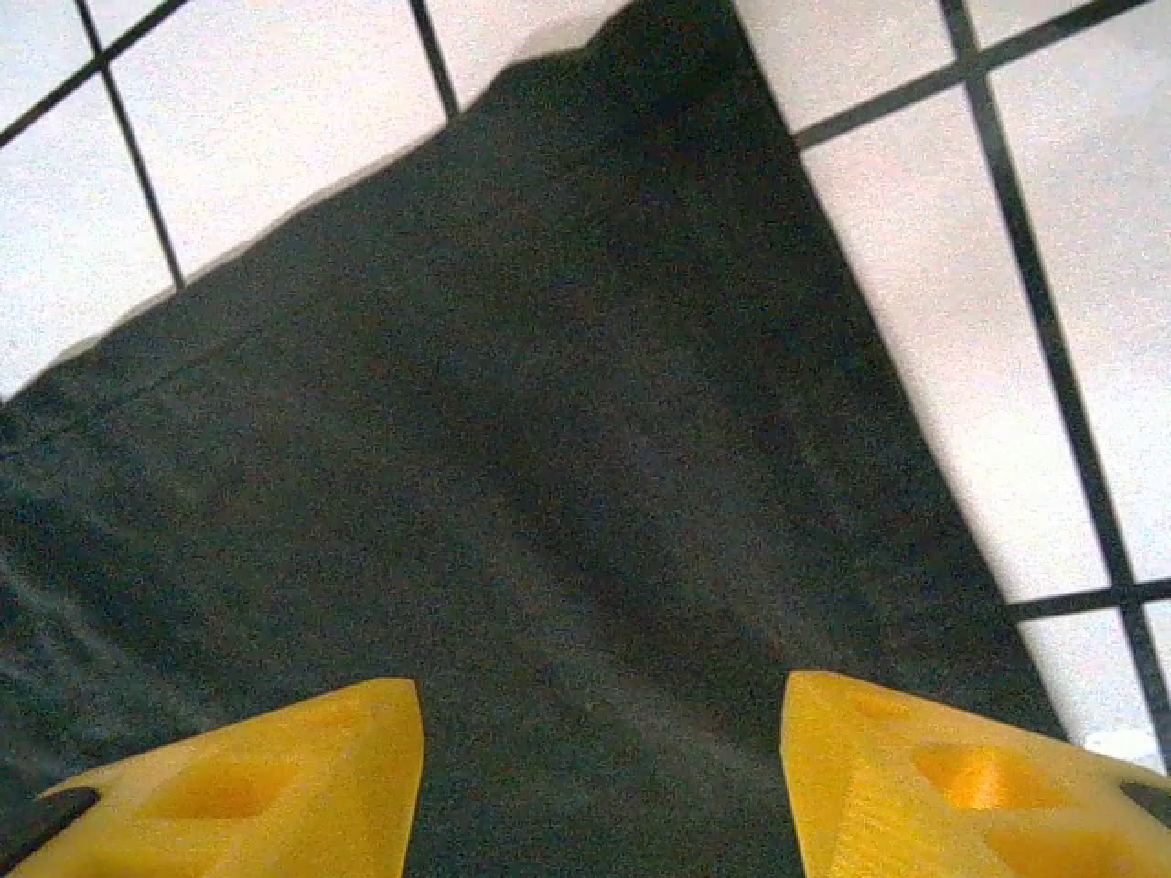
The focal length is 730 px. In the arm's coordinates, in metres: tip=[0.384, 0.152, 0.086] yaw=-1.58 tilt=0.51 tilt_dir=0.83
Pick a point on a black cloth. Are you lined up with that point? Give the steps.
Black cloth: pixel (538, 430)
Going straight down, the gripper lands at: (724, 564)
Gap right in the picture ≈ -0.043 m
Gap up in the picture ≈ 0.029 m
Picture right, in the arm's axes = (cos(yaw), sin(yaw)) = (cos(-1.58), sin(-1.58)) = (-0.009, -1.000)
Picture up, in the arm's axes = (-sin(yaw), cos(yaw)) = (1.000, -0.009)
Move = gap right × picture right + gap up × picture up = -0.043 × (-0.009, -1.000) + 0.029 × (1.000, -0.009) = (0.029, 0.043) m
Target = tip + move = (0.384, 0.152) + (0.029, 0.043) = (0.413, 0.195) m
Length of the move = √(0.029² + 0.043²) = 0.052 m
Lined up (within 0.02 m)? 0.052 ≥ 0.02, so no
